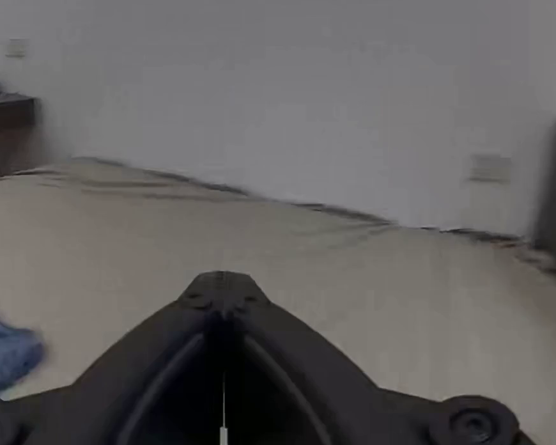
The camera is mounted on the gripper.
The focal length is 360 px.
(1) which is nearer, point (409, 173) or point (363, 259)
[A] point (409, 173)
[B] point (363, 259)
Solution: B
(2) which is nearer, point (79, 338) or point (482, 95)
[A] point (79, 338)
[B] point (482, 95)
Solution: A
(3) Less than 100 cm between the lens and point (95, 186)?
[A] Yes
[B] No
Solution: B
